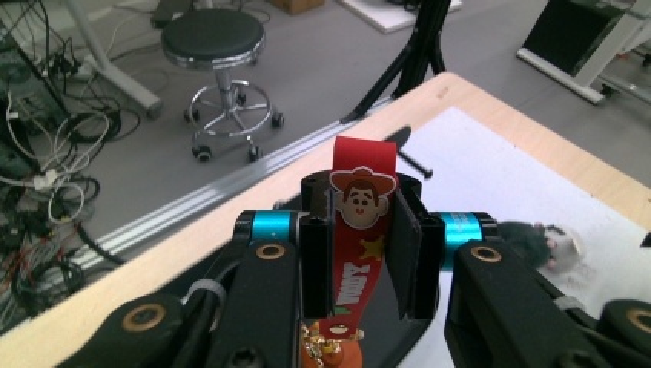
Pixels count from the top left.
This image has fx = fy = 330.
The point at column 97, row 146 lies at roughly 128.3 cm from the camera.
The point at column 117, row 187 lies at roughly 119.0 cm from the camera.
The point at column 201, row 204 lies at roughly 117.8 cm from the camera.
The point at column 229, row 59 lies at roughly 97.0 cm from the camera.
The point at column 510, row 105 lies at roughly 171.3 cm from the camera.
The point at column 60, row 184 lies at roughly 114.0 cm from the camera.
